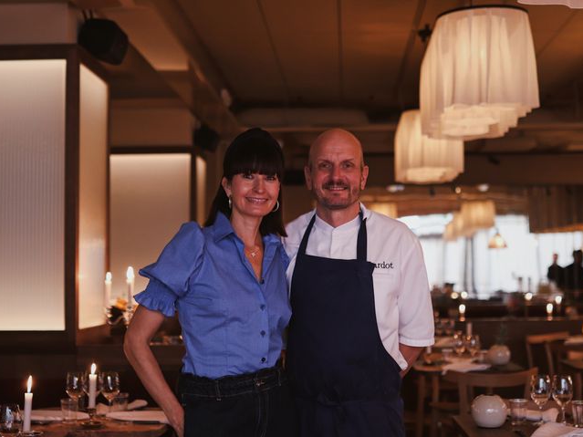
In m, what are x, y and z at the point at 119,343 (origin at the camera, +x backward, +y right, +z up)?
(-5.29, -1.01, -0.73)

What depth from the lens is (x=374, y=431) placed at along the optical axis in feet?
8.74

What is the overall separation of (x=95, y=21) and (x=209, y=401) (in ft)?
12.0

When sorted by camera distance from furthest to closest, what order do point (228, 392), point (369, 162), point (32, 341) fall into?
point (369, 162) → point (32, 341) → point (228, 392)

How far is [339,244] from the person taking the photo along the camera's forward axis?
287 centimetres

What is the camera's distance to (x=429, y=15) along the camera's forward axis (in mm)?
7104

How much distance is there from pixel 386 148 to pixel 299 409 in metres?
11.1

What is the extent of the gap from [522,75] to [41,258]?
2899 mm

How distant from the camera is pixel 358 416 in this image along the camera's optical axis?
8.76 ft

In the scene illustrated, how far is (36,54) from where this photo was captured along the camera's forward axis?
530cm

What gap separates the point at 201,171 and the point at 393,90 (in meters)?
2.34

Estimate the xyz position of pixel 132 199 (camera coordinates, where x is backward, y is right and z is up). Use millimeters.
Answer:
(-9209, -1620, 196)

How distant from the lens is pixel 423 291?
9.48 ft

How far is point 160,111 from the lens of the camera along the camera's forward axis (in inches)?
368

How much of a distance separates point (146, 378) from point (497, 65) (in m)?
2.91

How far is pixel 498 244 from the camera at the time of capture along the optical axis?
48.1ft

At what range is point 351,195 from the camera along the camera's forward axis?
2.86m

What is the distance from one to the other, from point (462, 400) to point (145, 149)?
5.36m

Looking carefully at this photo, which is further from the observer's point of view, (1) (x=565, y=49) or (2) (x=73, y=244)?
(1) (x=565, y=49)

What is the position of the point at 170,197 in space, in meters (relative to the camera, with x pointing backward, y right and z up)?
(-9.22, -1.24, 0.21)

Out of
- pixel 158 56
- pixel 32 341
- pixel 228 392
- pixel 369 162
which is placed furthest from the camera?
pixel 369 162

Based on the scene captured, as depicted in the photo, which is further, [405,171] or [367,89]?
[367,89]

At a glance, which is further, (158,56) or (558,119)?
(558,119)
